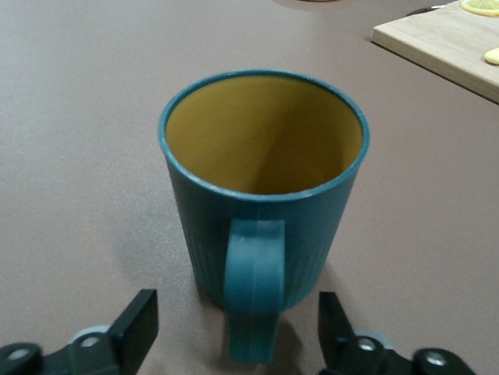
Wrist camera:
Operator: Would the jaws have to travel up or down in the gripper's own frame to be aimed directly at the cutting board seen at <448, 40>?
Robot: Up.
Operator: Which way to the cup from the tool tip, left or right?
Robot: Right.
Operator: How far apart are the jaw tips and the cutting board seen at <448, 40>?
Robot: 39.5 centimetres.
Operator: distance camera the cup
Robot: 19.2 centimetres.
